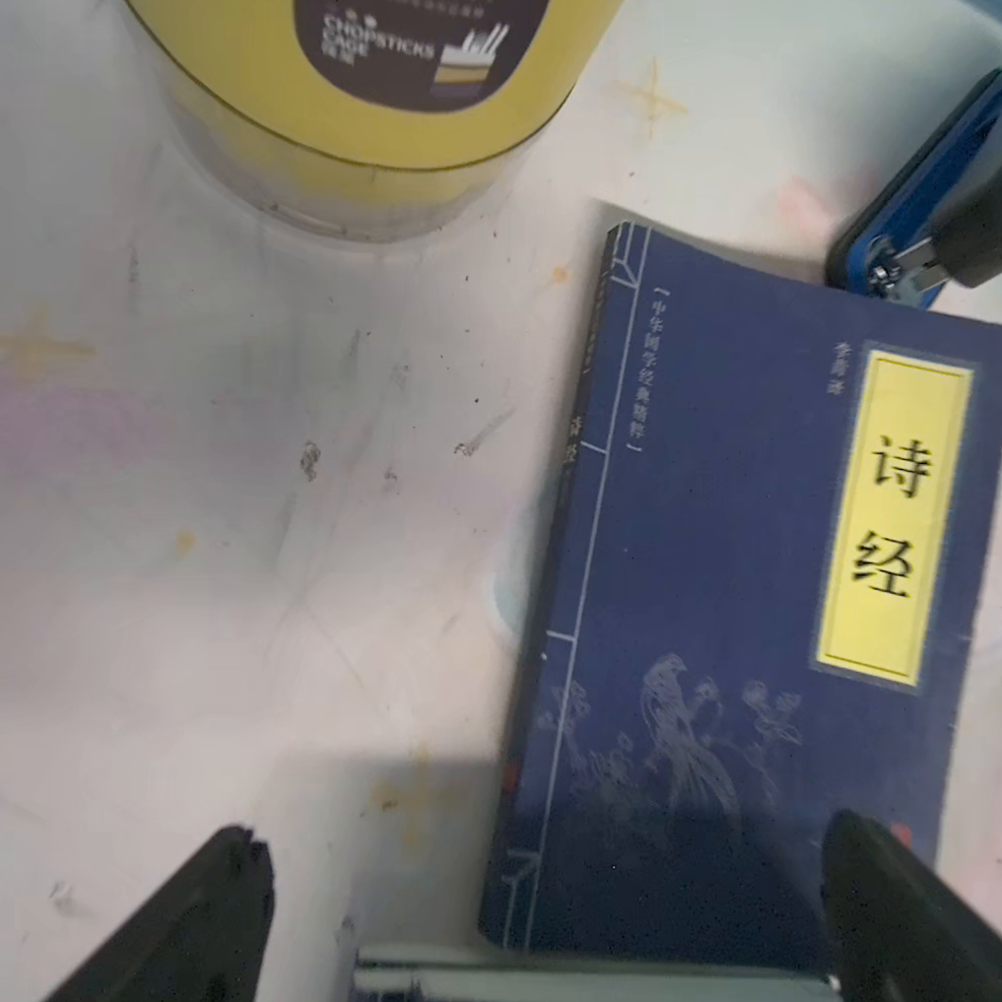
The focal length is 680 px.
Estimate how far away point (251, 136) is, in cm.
14.3
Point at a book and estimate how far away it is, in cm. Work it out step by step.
Location: (786, 433)
Endpoints: (539, 580), (967, 653)
Size in the image = √((967 - 539)² + (653 - 580)²) = 434 px
Real size ≈ 12.9 cm
Depth = focal length × real size / size in the image = 680 × 12.9 / 434 = 20.2 cm
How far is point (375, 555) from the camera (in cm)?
17.6
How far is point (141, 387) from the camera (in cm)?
16.3
